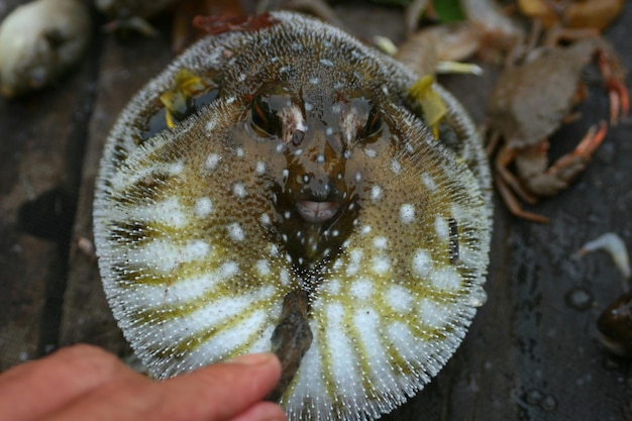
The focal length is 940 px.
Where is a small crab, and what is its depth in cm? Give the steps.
Position in the image: (542, 115)
Edge pixels: (504, 200), (591, 36)
Size in the image = √((591 − 504)² + (200 − 36)²) = 186 px
Actual size ≈ 7.0 cm
Depth = focal length × actual size ÷ size in the image = 940 × 7.0 ÷ 186 = 35.4 cm
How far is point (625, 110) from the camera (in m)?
0.363
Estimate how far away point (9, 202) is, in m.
0.355
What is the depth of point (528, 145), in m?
0.352
